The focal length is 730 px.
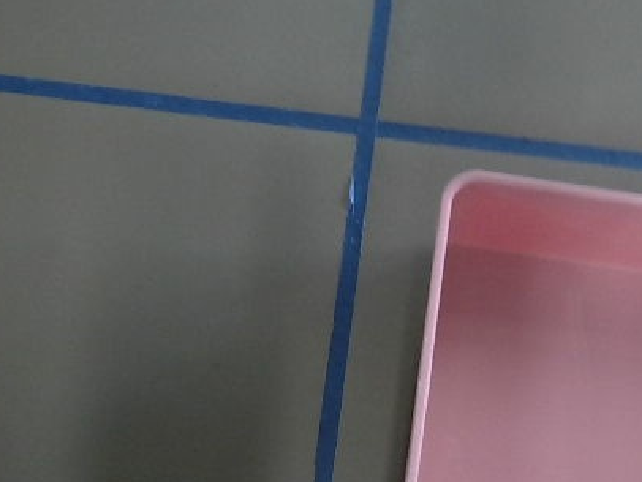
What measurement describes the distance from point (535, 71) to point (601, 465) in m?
0.217

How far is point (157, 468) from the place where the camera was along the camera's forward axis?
0.383 metres

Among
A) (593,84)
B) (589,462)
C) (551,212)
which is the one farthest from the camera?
(593,84)

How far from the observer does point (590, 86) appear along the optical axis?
408 millimetres

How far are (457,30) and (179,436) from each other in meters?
0.272

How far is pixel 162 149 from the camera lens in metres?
0.412

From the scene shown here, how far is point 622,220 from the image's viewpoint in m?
0.315

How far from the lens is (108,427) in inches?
15.28

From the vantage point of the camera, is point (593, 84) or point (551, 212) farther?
point (593, 84)

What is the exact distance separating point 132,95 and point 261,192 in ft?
0.305

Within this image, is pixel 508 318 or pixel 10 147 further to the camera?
pixel 10 147

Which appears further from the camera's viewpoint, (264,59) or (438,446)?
(264,59)

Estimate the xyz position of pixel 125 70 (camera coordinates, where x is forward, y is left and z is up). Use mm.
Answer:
(421, 111, 97)

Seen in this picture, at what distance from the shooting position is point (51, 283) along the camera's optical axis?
40.2 centimetres

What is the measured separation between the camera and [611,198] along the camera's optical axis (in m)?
0.292

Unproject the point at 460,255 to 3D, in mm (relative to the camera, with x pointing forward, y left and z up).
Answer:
(392, -76, -8)

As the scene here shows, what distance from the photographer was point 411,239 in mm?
397

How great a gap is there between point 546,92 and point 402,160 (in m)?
0.091

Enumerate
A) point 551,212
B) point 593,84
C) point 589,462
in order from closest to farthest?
point 551,212
point 589,462
point 593,84

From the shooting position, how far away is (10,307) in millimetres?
401

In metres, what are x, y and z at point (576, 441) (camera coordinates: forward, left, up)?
(0.372, -0.132, -0.104)

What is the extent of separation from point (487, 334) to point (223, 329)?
0.140 m

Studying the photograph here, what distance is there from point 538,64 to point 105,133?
0.814 feet
